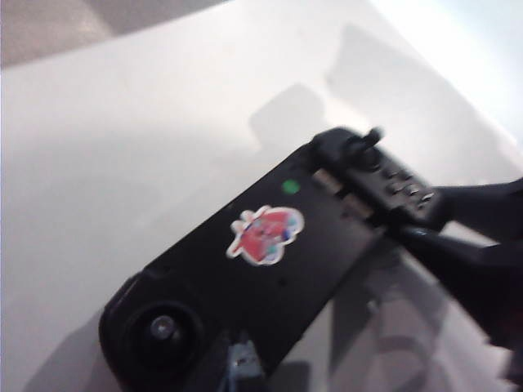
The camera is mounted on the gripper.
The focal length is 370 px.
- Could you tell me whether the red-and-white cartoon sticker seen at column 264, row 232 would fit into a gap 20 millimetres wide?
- Nope.
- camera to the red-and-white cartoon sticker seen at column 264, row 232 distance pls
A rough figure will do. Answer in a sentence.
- The red-and-white cartoon sticker seen at column 264, row 232 lies at roughly 0.22 metres from the camera.
